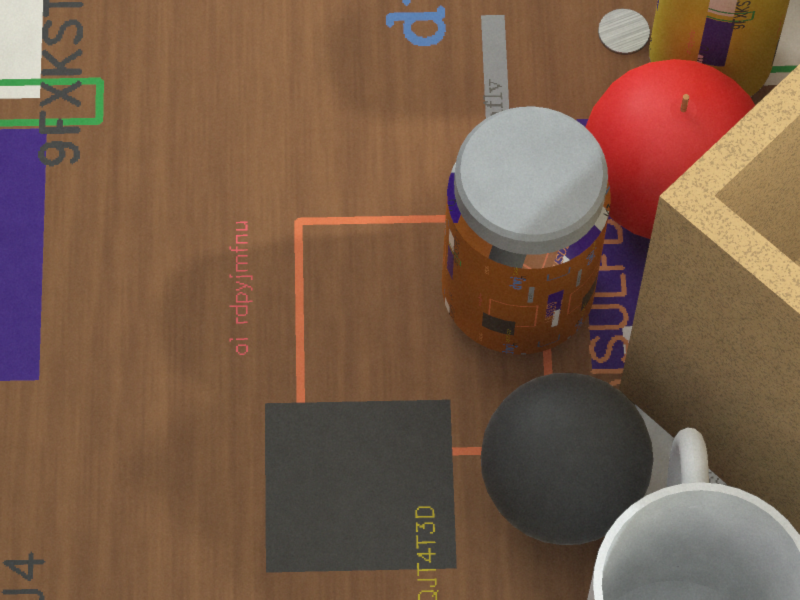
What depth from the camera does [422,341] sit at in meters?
1.13

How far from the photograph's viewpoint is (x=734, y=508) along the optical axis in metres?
1.01

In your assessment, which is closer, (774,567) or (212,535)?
(774,567)

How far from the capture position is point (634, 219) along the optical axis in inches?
43.91

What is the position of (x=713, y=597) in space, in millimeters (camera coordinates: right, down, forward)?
(122, 116, 1082)

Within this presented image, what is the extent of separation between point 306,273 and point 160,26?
134mm

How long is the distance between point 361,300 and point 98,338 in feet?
0.36

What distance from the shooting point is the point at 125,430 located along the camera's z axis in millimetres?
1114

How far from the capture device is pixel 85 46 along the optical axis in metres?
1.19

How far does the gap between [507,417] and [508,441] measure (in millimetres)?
11

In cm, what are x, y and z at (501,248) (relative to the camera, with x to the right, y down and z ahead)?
(3.8, -1.9, 104.7)

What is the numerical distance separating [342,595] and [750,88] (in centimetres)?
27.9

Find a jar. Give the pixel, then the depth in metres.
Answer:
[524, 230], 1.037 metres

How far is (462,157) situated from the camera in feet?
3.44

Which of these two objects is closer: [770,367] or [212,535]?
[770,367]

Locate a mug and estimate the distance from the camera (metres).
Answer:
[698, 541], 1.044 metres

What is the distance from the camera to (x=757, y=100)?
1183 millimetres

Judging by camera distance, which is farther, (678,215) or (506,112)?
(506,112)

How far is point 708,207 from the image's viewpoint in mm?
968
